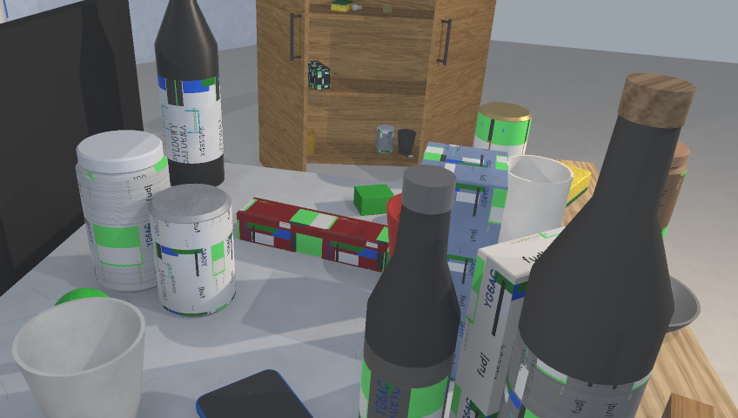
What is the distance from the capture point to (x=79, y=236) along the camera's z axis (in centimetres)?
69.1

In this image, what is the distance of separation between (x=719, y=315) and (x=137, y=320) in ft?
5.870

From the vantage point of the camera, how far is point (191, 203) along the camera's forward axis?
548 mm

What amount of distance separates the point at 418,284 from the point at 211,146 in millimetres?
513

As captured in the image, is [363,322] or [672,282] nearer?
[363,322]

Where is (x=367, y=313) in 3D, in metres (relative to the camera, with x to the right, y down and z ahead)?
(-0.001, 0.066, 0.381)

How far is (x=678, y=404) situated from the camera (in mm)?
473

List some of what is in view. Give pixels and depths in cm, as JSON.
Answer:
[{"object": "box", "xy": [314, 233], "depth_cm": 66.9}, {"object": "mug", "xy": [533, 198], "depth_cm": 67.3}]

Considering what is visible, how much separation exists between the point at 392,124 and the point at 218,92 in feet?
6.334

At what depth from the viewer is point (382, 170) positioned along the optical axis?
2517 mm

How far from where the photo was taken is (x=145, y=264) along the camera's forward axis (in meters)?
0.590

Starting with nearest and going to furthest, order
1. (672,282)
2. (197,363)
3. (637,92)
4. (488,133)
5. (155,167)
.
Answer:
(637,92) < (197,363) < (155,167) < (672,282) < (488,133)

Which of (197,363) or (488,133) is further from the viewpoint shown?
(488,133)

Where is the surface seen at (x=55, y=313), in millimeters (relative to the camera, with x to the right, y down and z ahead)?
(-230, 76, 444)

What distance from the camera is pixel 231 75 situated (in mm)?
3583

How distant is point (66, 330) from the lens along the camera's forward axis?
1.487ft

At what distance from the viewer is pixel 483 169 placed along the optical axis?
45.6cm

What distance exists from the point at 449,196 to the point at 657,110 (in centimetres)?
11.4
